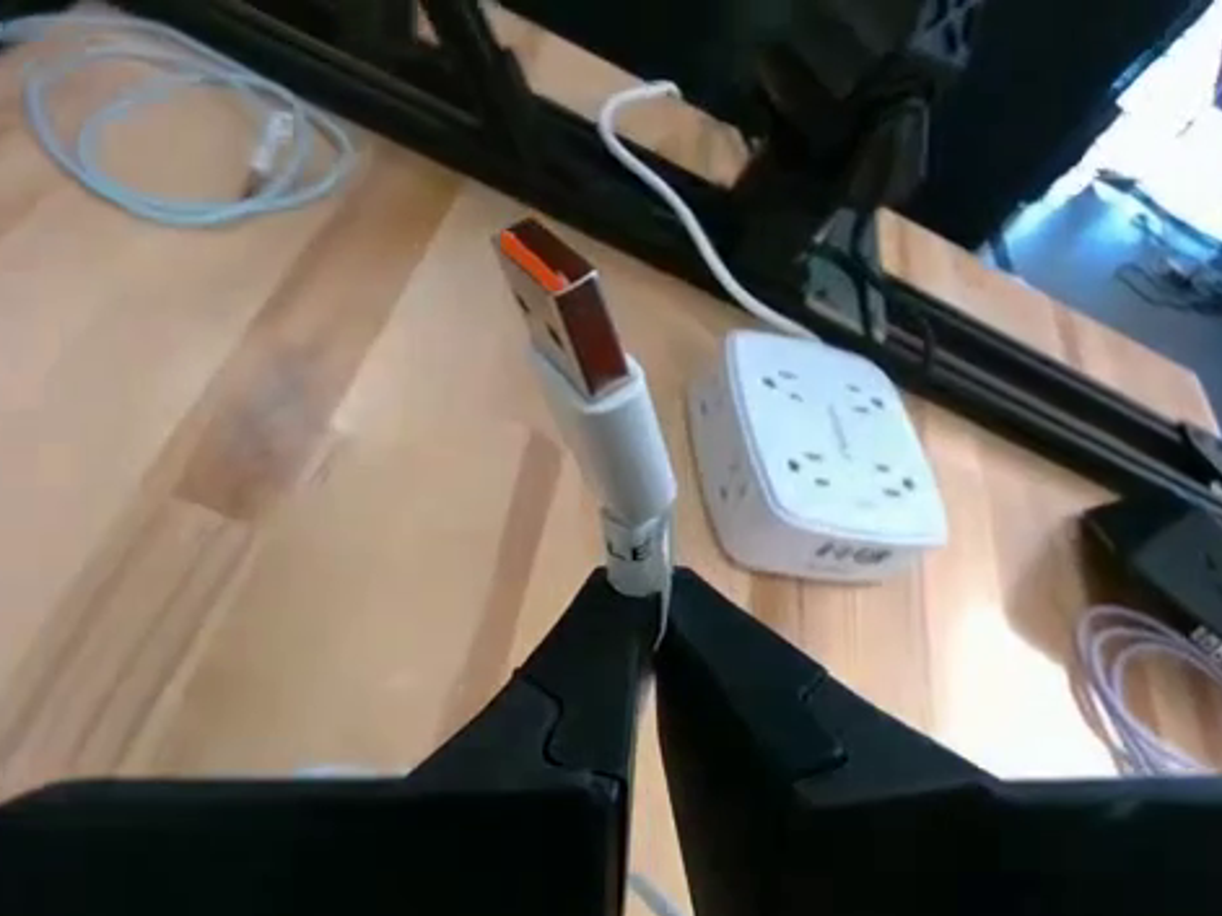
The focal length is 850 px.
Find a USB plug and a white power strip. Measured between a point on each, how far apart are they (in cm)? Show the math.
USB plug: at (590, 367), depth ~ 8.6 cm
White power strip: at (823, 463), depth ~ 35.8 cm
Difference in the image plane ~ 10.3 cm
Depth difference = 35.8 - 8.6 = 27.2 cm
Straight-line distance = sqrt(difference in the image plane**2 + depth difference**2) = sqrt(10.3**2 + 27.2**2) = 29.1 cm
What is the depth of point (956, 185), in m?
1.22
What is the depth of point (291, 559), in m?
0.29
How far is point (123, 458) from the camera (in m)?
0.28
